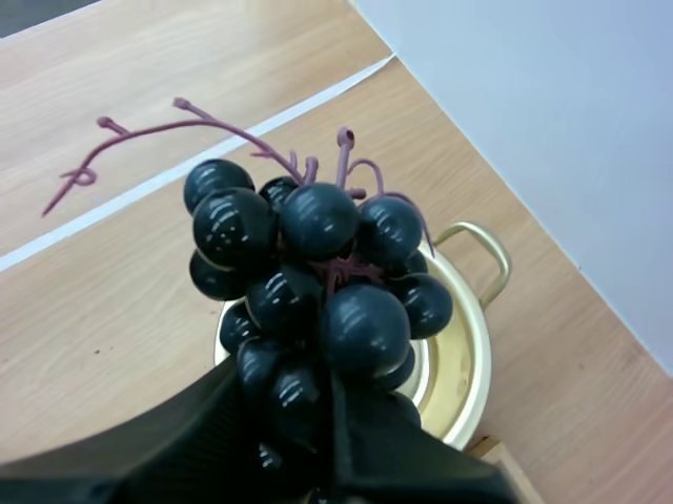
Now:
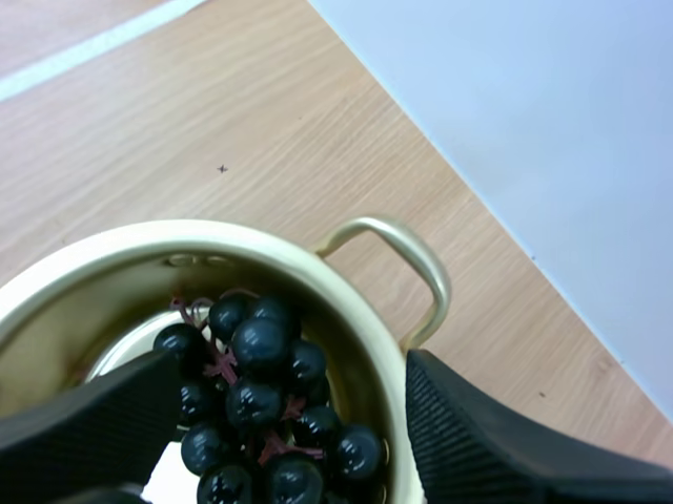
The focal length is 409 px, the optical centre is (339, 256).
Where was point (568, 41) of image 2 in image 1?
[596, 122]
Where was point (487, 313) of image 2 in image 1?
[541, 303]
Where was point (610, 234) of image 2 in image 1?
[634, 249]
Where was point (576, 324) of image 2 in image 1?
[613, 319]
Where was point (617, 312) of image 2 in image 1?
[645, 310]
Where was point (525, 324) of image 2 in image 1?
[571, 315]
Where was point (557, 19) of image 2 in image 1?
[589, 109]
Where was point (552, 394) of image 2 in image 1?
[590, 367]
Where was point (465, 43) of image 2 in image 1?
[531, 118]
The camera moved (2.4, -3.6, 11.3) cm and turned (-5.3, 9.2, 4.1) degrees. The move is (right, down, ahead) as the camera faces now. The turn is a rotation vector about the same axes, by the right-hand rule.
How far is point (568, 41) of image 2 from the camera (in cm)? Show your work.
Match in image 1: (596, 122)
Lens distortion: small
Corrected for the turn = (596, 122) rotated by (5.3, -9.2, -4.1) degrees = (509, 76)
Disparity in x = 509 − 568 = -59 px
Pixels from centre = 509 − 339 = 170 px
Depth = (focal length × move right − pixels from centre × move ahead) / disparity = (409 × 2.4 − 170 × 11.3) / (-59) = (981.6 − 1921) / (-59) = -939.4 / (-59) = 15.9 cm
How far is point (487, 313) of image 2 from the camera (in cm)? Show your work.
Match in image 1: (541, 303)
Lens distortion: small
Corrected for the turn = (541, 303) rotated by (5.3, -9.2, -4.1) degrees = (465, 252)
Disparity in y = 252 − 313 = -61 px
Pixels from centre = 252 − 256 = -4 px
Depth = (focal length × move down − pixels from centre × move ahead) / disparity = (409 × (-3.6) − (-4) × 11.3) / (-61) = (-1472.4 − (-45.2)) / (-61) = -1427.2 / (-61) = 23.4 cm
